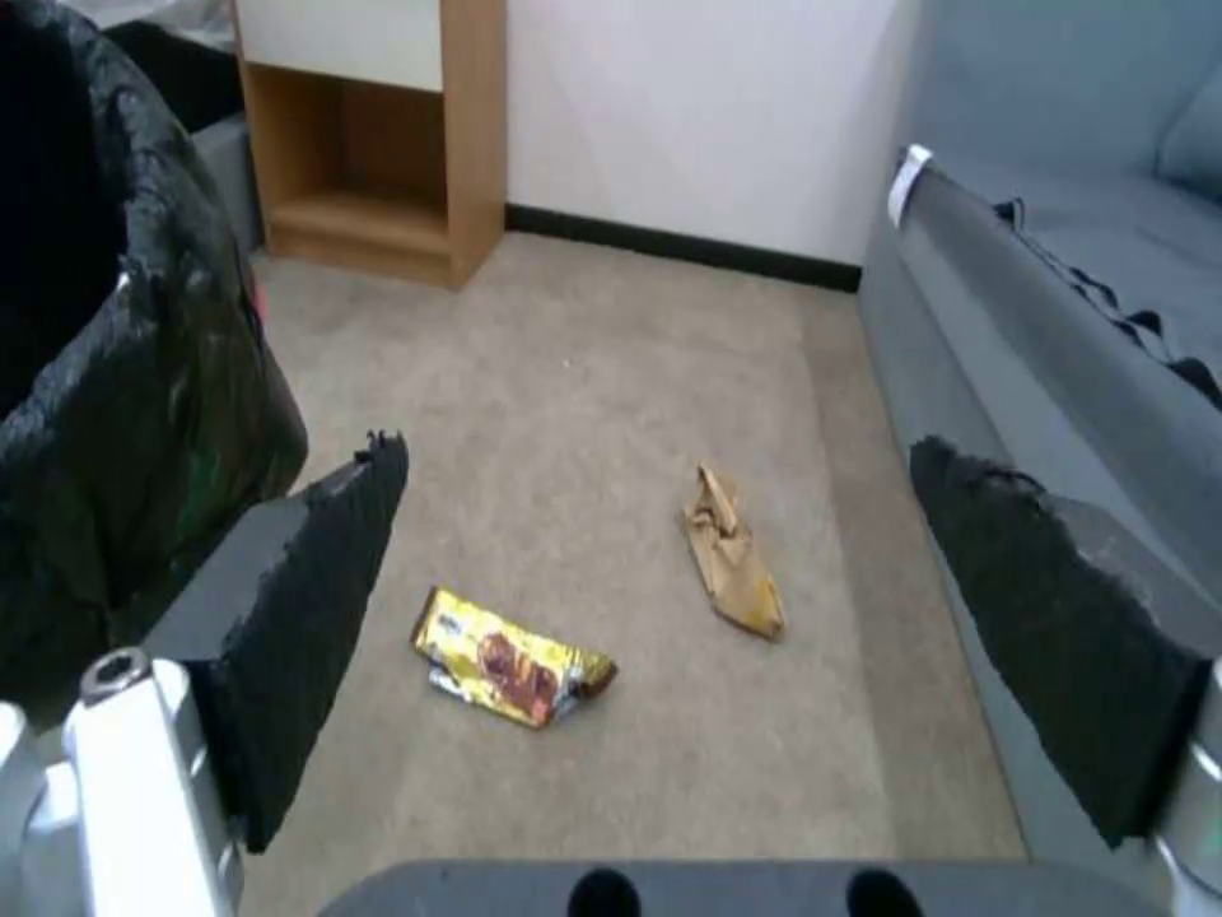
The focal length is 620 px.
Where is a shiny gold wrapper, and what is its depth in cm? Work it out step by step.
Position in the image: (507, 670)
Edge pixels: (415, 629), (585, 698)
Size in the image = √((585 − 415)² + (698 − 629)²) = 183 px
Physical size ≈ 17.8 cm
Depth = focal length × physical size / size in the image = 620 × 17.8 / 183 = 60.3 cm
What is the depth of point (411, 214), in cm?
127.3
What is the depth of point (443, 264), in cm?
119.6
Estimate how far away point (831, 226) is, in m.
1.372
